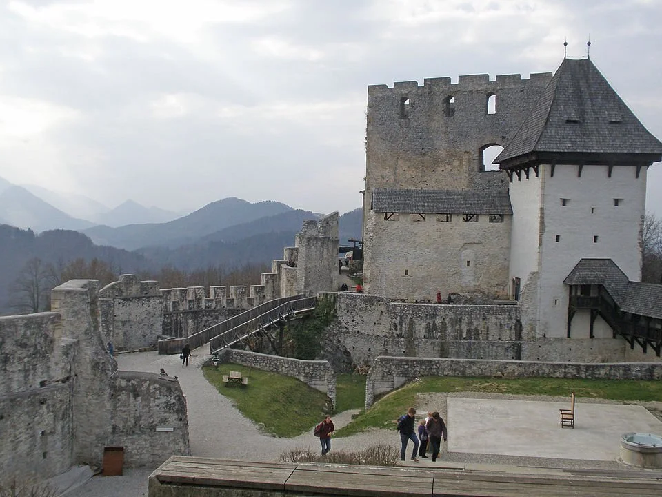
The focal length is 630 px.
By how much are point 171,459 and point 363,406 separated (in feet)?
51.5

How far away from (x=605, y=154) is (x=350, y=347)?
1294 cm

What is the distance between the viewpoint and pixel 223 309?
30.6 m

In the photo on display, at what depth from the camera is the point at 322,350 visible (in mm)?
26989

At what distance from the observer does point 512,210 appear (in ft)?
90.9

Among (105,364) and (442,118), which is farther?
(442,118)

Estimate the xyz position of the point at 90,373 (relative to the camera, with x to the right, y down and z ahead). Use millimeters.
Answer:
(-5270, 2730, 13797)

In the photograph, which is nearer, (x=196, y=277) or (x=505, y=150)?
(x=505, y=150)

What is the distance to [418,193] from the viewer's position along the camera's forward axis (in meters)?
28.9

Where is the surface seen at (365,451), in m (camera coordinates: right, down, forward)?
(0.70, 4.16, 12.88)

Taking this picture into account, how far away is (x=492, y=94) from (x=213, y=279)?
43.7 metres

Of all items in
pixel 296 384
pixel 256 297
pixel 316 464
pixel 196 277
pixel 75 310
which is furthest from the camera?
pixel 196 277

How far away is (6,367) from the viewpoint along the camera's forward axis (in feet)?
38.0

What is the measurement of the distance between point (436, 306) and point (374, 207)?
18.4 feet

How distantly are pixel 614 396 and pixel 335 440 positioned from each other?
8.84m

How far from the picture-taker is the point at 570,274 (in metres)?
24.6

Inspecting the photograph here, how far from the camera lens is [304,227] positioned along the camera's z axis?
1254 inches

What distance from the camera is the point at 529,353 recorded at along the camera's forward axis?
24884 millimetres

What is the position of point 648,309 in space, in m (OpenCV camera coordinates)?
(11.27, 2.17, 22.15)

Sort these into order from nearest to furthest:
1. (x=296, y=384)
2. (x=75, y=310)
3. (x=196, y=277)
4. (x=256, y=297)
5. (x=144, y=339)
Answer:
(x=75, y=310), (x=296, y=384), (x=144, y=339), (x=256, y=297), (x=196, y=277)

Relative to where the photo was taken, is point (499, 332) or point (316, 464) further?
point (499, 332)

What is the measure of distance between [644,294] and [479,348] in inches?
251

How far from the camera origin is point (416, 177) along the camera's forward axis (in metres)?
34.0
